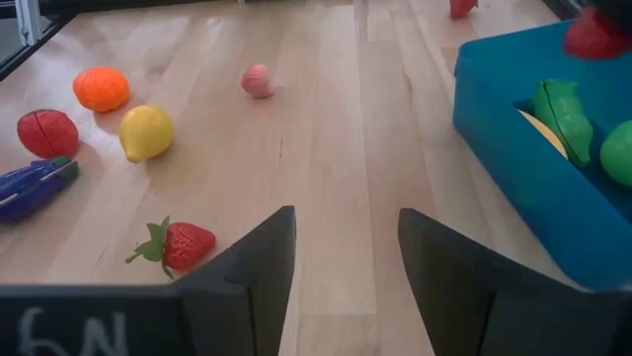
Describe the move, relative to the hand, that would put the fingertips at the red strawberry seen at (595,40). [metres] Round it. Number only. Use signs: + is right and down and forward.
[+0.15, -0.06, +0.10]

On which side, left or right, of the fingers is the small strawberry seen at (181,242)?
left

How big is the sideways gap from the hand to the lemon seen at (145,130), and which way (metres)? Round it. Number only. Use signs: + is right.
-0.16

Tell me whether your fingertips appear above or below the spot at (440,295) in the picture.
above

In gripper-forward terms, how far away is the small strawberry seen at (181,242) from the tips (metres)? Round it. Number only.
0.09

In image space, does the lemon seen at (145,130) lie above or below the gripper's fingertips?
above

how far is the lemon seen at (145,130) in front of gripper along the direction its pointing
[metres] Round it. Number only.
0.18

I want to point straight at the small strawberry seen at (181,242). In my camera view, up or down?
down

